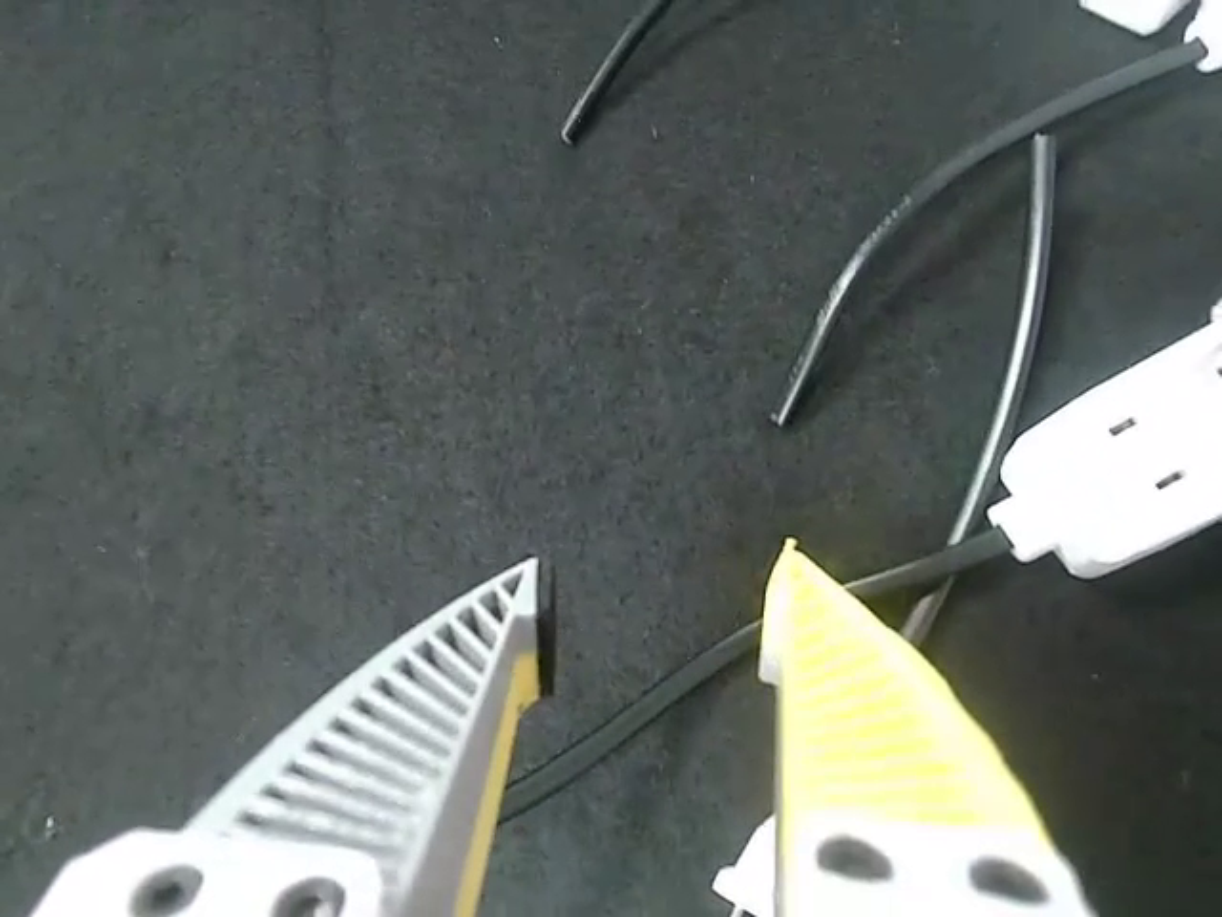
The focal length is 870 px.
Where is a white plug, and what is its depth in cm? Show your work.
Pixel: (1114, 478)
Opposite edges: (1091, 391), (1184, 535)
Span in the image = √((1184 − 1091)² + (535 − 391)²) = 171 px
True span ≈ 2.9 cm
Depth = focal length × true span / span in the image = 870 × 2.9 / 171 = 14.8 cm
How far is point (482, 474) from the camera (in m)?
0.197
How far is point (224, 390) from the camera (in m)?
0.222
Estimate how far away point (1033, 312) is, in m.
0.182
